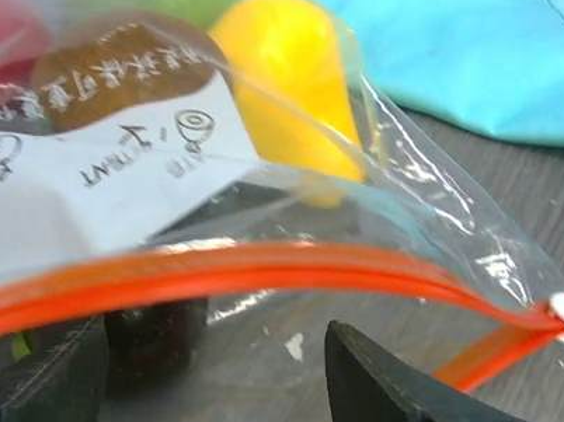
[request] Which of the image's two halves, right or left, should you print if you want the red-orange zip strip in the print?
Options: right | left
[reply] left
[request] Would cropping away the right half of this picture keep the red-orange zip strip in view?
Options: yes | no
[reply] yes
